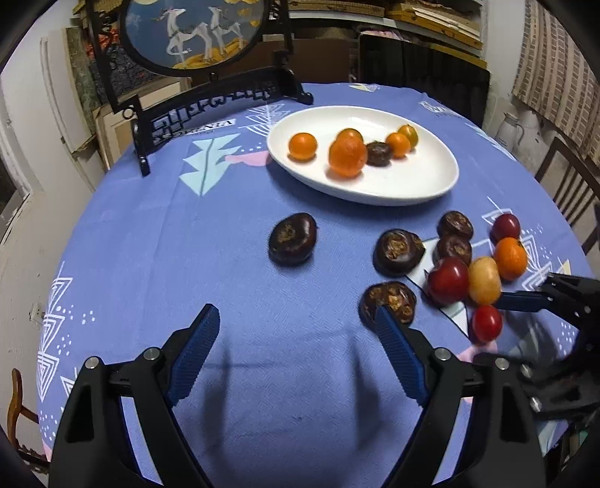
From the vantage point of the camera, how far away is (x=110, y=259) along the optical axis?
0.20 meters

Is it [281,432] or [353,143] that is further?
[353,143]

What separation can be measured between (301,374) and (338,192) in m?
0.15

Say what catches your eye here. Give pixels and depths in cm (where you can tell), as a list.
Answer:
- orange fruit (510, 258)
- yellow fruit (484, 280): 13.9 cm
- round painted screen (187, 33)
- white oval plate (431, 176): 25.4 cm
- chair (570, 187)

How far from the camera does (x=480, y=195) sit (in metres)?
0.24

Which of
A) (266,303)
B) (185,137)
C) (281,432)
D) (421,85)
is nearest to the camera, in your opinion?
(281,432)

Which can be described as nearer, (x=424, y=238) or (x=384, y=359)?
(x=384, y=359)

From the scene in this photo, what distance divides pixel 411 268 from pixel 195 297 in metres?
0.18

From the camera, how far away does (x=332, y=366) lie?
0.14 meters

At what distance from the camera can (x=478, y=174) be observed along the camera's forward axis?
274 millimetres

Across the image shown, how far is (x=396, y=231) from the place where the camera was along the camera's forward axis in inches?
7.31

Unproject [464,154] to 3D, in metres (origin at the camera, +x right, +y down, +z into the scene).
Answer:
(0.303, -0.166, 0.308)

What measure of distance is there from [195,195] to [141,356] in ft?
0.76

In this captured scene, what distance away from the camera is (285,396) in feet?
0.43

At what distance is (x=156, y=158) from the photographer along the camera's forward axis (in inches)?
13.57

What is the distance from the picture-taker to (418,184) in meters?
0.25

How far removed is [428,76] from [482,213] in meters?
2.11

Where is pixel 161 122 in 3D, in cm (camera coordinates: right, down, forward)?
(-25.7, -23.7, 33.7)
